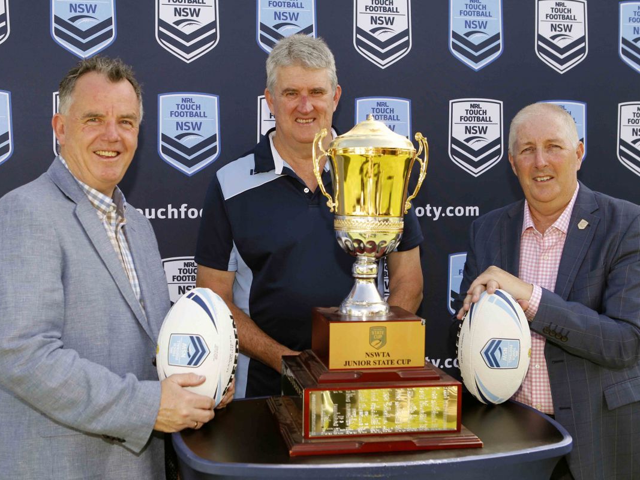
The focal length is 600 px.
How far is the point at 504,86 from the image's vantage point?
2.64 metres

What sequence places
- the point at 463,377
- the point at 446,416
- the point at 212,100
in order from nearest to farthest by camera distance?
the point at 446,416
the point at 463,377
the point at 212,100

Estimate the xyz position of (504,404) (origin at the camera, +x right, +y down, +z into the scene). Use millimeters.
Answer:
(452, 403, 1484)

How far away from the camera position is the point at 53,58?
2.35 m

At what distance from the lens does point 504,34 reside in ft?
8.60

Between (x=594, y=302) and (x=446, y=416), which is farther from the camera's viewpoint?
(x=594, y=302)

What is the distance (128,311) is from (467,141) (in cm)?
176

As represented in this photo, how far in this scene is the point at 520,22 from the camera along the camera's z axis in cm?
263

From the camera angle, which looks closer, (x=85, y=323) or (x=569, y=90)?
(x=85, y=323)

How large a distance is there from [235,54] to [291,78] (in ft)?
2.11

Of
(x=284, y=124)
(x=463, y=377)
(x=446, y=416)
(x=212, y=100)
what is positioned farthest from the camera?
(x=212, y=100)

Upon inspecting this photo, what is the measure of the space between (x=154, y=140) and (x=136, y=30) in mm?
436

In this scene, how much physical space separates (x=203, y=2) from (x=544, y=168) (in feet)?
4.91

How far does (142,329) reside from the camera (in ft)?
4.69

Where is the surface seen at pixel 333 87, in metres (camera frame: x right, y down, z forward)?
(0.05, -0.50, 1.99)

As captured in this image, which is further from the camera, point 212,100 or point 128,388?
point 212,100

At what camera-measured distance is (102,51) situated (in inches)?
94.1

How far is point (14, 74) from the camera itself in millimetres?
2340

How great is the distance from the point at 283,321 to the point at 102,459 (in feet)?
2.46

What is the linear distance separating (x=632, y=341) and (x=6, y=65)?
93.0 inches

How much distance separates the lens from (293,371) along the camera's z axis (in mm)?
1293

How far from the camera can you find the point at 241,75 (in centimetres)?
248

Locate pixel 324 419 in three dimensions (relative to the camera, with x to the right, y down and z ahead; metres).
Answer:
(0.01, 0.35, 1.18)
